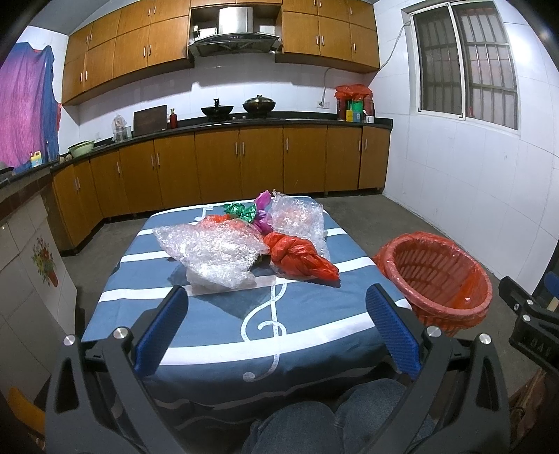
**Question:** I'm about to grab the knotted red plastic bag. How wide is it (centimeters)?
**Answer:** 7 centimeters

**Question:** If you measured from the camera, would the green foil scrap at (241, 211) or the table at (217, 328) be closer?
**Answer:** the table

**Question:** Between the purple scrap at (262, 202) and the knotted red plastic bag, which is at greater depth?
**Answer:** the purple scrap

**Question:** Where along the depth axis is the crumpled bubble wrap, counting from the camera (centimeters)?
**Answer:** 33 centimeters

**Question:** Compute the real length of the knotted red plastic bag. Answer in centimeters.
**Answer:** 11 centimeters

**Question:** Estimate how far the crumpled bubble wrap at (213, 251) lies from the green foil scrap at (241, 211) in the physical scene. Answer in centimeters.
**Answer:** 14 centimeters

